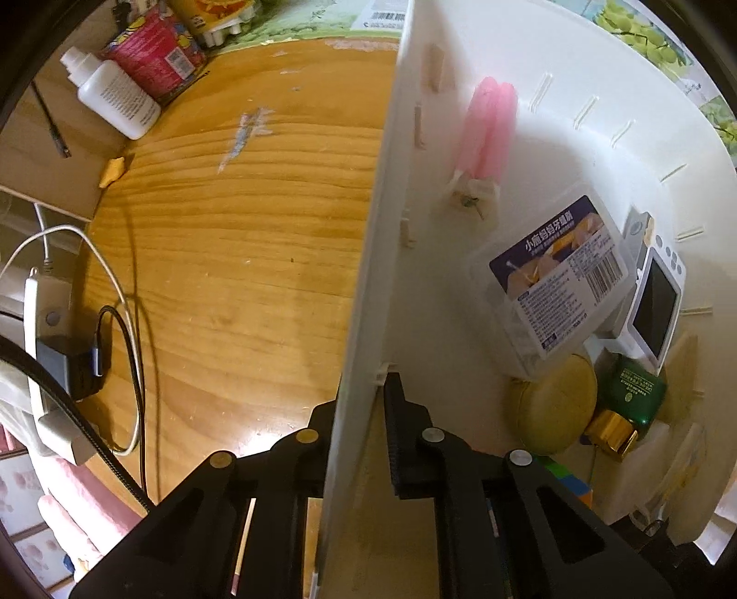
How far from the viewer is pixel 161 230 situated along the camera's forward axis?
20.1 centimetres

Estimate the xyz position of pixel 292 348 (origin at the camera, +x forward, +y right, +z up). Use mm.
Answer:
(183, -50, -27)

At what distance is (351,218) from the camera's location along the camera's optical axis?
0.186 m

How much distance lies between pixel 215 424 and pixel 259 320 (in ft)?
0.304

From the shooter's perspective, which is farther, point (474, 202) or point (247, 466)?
point (474, 202)

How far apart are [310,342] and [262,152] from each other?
0.158 metres

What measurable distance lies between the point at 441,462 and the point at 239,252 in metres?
0.188

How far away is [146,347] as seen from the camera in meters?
0.194

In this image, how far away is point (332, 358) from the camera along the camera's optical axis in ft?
0.592

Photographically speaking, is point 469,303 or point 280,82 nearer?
point 469,303

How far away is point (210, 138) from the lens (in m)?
0.204

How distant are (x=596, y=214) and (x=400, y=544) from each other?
0.282 meters

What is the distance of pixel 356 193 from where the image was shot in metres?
0.187

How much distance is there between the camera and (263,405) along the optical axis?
7.17 inches

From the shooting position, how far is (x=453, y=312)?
0.170m

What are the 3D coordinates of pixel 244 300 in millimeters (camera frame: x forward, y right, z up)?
(188, -88, 5)

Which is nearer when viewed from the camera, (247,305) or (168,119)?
(247,305)

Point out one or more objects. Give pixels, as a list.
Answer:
- purple label [558,272]
- dark screen [656,308]
